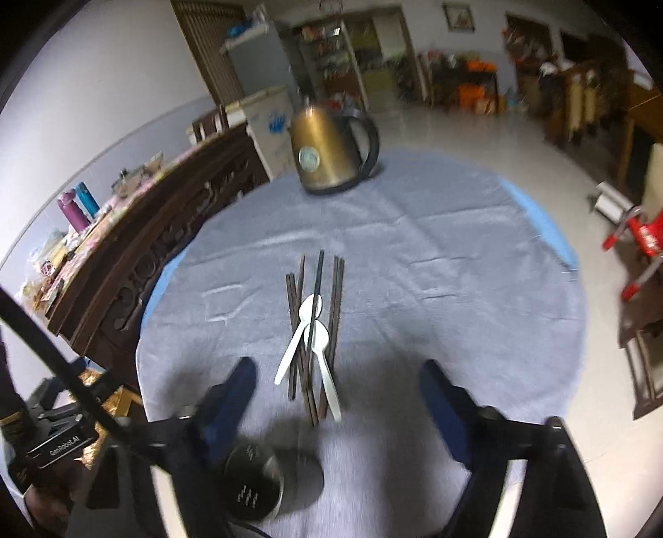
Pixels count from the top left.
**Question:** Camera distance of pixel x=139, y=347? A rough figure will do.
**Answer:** 44 centimetres, roughly.

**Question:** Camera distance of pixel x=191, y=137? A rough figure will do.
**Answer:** 156 centimetres, roughly.

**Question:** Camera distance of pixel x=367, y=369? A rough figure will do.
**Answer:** 30 centimetres, roughly.

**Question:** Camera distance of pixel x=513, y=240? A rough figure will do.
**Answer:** 38 centimetres, roughly.

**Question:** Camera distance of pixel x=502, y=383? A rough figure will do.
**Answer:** 24 centimetres, roughly.

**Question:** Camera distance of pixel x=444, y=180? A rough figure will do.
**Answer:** 58 centimetres, roughly.

